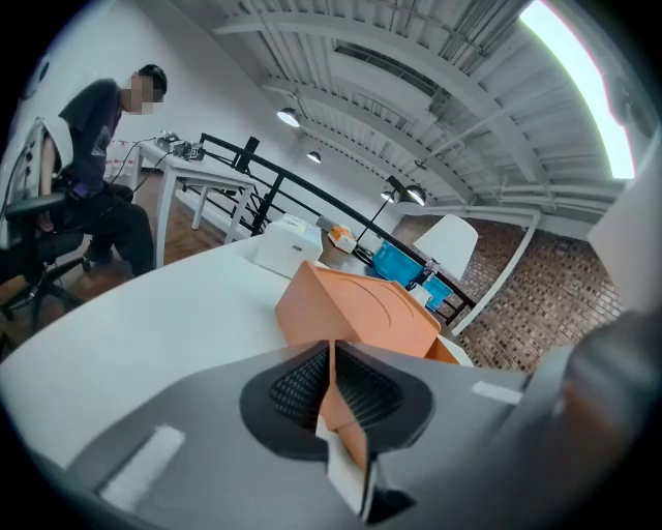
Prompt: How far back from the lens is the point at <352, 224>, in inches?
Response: About 184.6 inches.

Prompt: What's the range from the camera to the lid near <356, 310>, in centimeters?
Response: The camera is 16.0 centimeters from the lid near <356, 310>.

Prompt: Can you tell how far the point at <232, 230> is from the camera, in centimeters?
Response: 121.4 centimeters, roughly.

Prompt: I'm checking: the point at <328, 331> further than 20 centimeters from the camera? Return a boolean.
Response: false

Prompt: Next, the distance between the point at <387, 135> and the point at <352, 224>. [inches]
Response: Approximately 105.3 inches.

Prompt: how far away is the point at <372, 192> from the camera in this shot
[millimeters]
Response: I'd estimate 4881 millimeters.

